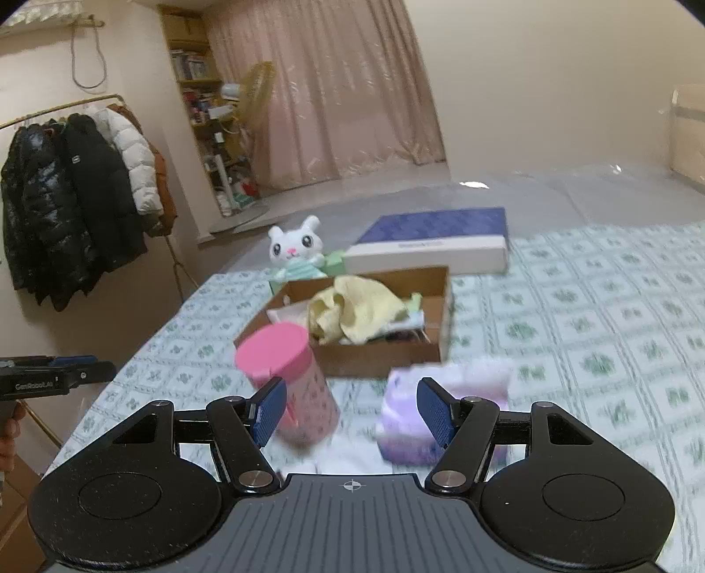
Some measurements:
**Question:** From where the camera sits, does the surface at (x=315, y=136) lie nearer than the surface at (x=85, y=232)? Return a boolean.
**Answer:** False

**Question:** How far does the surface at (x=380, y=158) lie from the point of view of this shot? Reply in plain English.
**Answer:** It's about 82.2 inches away.

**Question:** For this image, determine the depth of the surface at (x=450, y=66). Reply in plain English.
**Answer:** About 42.5 inches.

